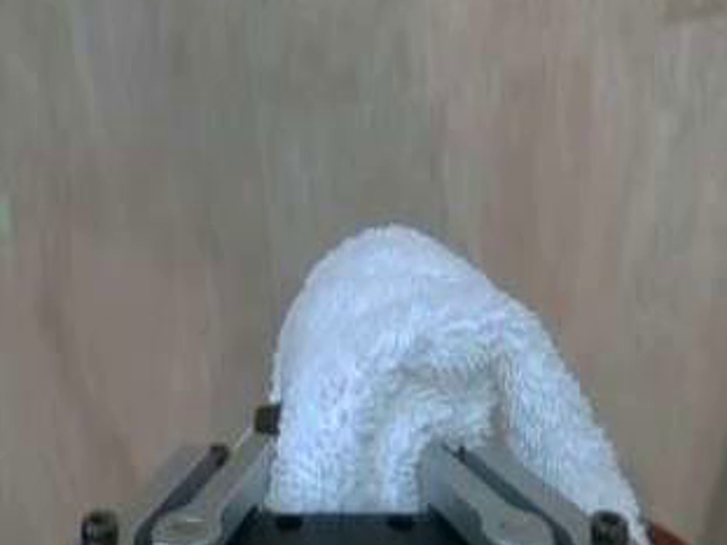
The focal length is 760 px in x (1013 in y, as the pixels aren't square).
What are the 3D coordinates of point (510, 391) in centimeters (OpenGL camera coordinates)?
(3.2, -1.9, -17.5)

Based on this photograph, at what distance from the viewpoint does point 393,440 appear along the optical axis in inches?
6.50

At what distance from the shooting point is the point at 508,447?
0.574ft

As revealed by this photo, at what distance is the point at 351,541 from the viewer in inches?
5.62

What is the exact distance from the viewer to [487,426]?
0.571 feet

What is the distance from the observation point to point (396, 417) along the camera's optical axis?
0.17 meters

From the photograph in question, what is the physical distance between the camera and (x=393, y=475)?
0.16 meters

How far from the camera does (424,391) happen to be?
0.555ft

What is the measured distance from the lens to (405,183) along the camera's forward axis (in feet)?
1.16

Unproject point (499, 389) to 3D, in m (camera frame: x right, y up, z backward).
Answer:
(0.029, -0.019, -0.175)

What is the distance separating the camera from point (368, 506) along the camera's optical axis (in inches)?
6.42
